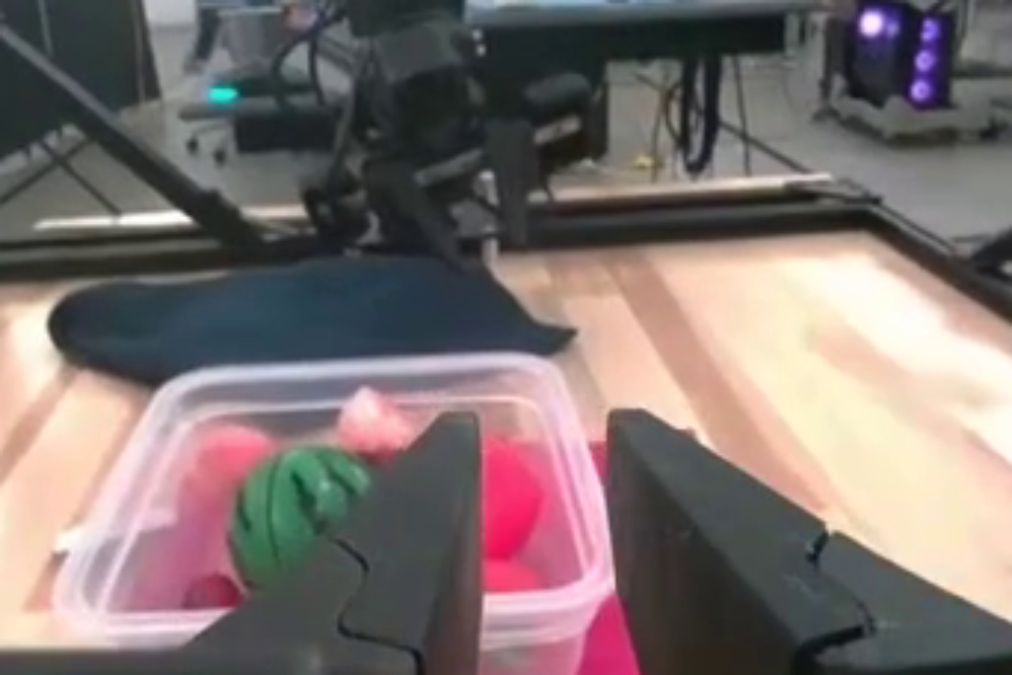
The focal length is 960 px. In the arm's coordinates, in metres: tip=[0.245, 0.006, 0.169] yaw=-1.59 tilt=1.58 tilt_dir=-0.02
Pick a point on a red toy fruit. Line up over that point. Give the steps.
Red toy fruit: pixel (513, 487)
Going straight down, the gripper lands: below the picture
Error right in the picture ~ 0.012 m
Error up in the picture ~ 0.218 m
Picture right, in the arm's axes = (cos(yaw), sin(yaw)) = (cos(-1.59), sin(-1.59)) = (-0.019, -1.000)
Picture up, in the arm's axes = (-sin(yaw), cos(yaw)) = (1.000, -0.019)
Move = error right * picture right + error up * picture up = 0.012 * (-0.019, -1.000) + 0.218 * (1.000, -0.019) = (0.218, -0.016) m
Goal = tip + move = (0.245, 0.006) + (0.218, -0.016) = (0.463, -0.010) m
Distance to move = sqrt(0.218**2 + (-0.016)**2) = 0.219 m
Lined up already (within 0.02 m)? 0.219 >= 0.02, so no
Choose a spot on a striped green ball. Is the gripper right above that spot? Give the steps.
Striped green ball: pixel (303, 492)
Going straight down, the gripper lands: below the picture
Error right in the picture ~ -0.064 m
Error up in the picture ~ 0.200 m
Picture right, in the arm's axes = (cos(yaw), sin(yaw)) = (cos(-1.59), sin(-1.59)) = (-0.019, -1.000)
Picture up, in the arm's axes = (-sin(yaw), cos(yaw)) = (1.000, -0.019)
Move = error right * picture right + error up * picture up = -0.064 * (-0.019, -1.000) + 0.200 * (1.000, -0.019) = (0.201, 0.060) m
Goal = tip + move = (0.245, 0.006) + (0.201, 0.060) = (0.446, 0.066) m
Distance to move = sqrt(0.201**2 + 0.060**2) = 0.210 m
Lined up (within 0.02 m)? 0.210 >= 0.02, so no
